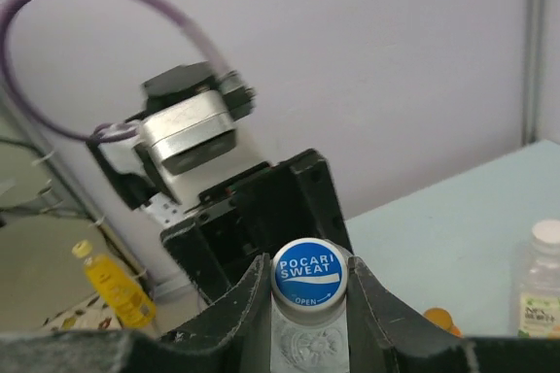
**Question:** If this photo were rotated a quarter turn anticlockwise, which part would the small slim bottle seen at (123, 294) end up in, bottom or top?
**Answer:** bottom

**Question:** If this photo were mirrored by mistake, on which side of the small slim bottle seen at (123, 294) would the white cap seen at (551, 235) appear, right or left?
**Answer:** left

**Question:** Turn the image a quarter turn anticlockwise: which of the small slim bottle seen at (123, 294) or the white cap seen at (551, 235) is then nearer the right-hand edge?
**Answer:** the small slim bottle

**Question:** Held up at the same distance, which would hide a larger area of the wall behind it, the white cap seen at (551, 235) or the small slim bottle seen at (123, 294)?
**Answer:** the small slim bottle

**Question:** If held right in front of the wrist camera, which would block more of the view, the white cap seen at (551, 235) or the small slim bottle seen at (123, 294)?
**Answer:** the small slim bottle

